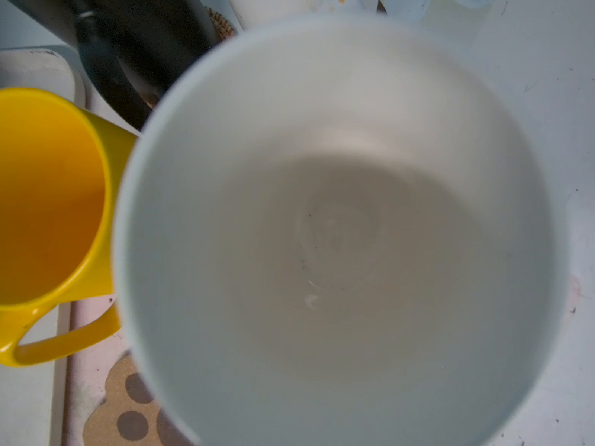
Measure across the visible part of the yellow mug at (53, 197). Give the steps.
Physical span ≈ 12.3 cm
Edges: (53, 94), (53, 359)
Apparent span = 359 - 94 = 265 px
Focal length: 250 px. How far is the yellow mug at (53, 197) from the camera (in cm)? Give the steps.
Distance from the camera = focal length · physical span / apparent span = 250 · 12.3 / 265 = 11.6 cm
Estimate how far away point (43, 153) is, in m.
0.122
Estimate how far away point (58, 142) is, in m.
0.122
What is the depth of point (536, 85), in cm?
19.3
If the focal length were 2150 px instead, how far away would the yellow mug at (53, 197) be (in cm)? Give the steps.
Distance from the camera = focal length · physical span / apparent span = 2150 · 12.3 / 265 = 99.8 cm
